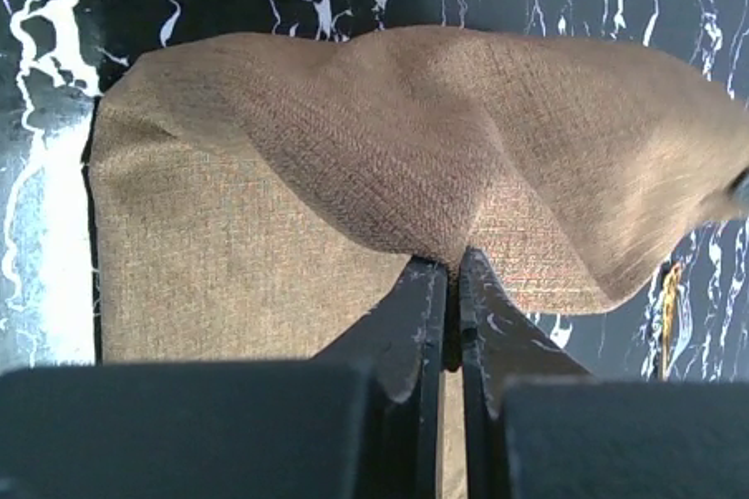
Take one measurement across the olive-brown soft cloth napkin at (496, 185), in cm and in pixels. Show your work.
Physical size ~ 25.1 cm
Endpoints: (94, 203), (740, 175)
Size in the image = sqrt((740 - 94)**2 + (203 - 175)**2) = 647 px
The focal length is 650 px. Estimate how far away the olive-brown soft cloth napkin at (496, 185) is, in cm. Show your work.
Depth = focal length * physical size / size in the image = 650 * 25.1 / 647 = 25.2 cm
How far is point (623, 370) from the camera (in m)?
0.542
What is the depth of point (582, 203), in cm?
19.9
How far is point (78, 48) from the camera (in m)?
0.224
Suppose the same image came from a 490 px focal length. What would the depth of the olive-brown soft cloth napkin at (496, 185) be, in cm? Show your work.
Depth = focal length * physical size / size in the image = 490 * 25.1 / 647 = 19.0 cm
